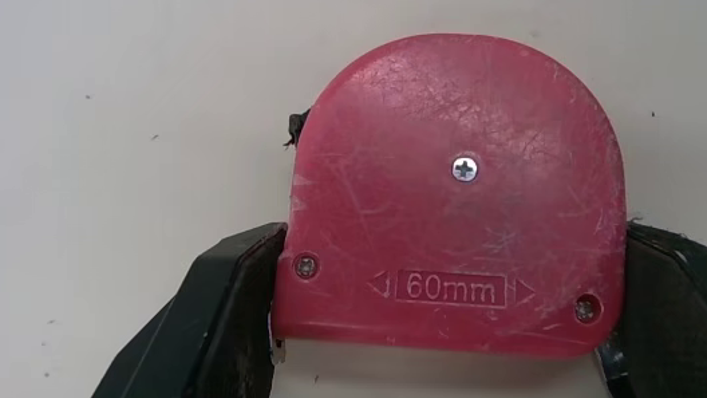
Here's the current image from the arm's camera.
Q1. What's the range from the camera to the rounded red tape measure near (457, 199)?
A: 5 cm
B: 3 cm
C: 9 cm
D: 14 cm
A1. C

Q2. Judging by the image, how wide do you think the rounded red tape measure near (457, 199) is?
A: 11 cm
B: 3 cm
C: 6 cm
A2. C

